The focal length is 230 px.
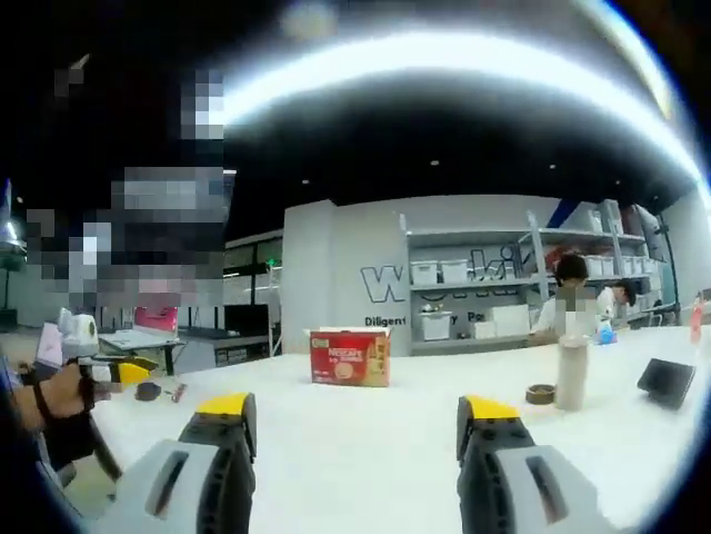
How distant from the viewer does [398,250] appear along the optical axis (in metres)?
2.963

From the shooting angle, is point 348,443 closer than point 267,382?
Yes

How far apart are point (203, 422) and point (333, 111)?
7.235ft

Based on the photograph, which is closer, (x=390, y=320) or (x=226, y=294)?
(x=390, y=320)

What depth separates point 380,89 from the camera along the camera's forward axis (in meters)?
1.368

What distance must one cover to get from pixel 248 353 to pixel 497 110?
143.89 inches

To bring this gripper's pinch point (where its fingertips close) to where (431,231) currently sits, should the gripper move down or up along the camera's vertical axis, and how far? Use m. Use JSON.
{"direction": "up", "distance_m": 0.645}

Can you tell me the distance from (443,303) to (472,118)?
83.43 inches

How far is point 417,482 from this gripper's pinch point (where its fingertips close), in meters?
0.213

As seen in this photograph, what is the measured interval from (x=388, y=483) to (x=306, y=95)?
2.188 meters

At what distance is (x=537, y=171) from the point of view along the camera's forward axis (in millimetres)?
2091

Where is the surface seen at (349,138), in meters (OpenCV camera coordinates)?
(-0.091, -1.467, 1.958)

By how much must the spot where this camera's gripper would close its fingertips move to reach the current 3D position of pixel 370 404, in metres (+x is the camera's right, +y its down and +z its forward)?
(0.018, 0.229, 0.398)

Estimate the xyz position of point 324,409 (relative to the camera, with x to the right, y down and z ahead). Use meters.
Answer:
(-0.078, 0.280, 0.487)

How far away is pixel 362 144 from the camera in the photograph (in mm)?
2049

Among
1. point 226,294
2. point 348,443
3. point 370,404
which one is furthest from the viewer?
point 226,294

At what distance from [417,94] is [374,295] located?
2325 millimetres

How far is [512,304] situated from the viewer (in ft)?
8.217

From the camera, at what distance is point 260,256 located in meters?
4.011

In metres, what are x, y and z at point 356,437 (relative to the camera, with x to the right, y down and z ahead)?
(-0.005, 0.262, 0.353)

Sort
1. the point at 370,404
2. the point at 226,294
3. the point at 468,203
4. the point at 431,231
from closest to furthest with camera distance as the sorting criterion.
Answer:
the point at 370,404
the point at 431,231
the point at 468,203
the point at 226,294

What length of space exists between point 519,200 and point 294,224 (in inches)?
128.72

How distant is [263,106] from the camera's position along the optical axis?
1403mm

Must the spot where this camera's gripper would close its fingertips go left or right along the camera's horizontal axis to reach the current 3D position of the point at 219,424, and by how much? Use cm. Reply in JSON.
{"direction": "left", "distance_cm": 6.7}

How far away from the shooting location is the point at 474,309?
2.623 metres

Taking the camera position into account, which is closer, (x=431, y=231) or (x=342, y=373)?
(x=342, y=373)

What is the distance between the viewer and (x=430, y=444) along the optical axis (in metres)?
0.307
